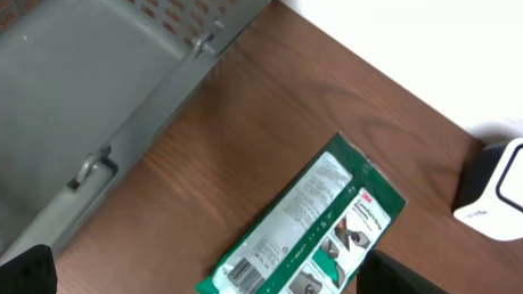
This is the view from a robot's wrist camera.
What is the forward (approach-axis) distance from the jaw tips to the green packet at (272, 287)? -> 23.5cm ahead.
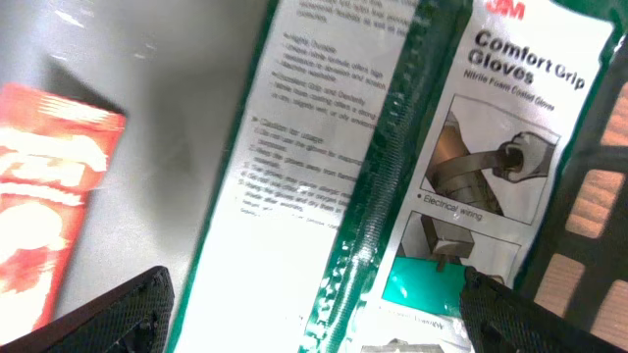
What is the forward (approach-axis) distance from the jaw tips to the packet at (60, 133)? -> 4.9cm ahead.
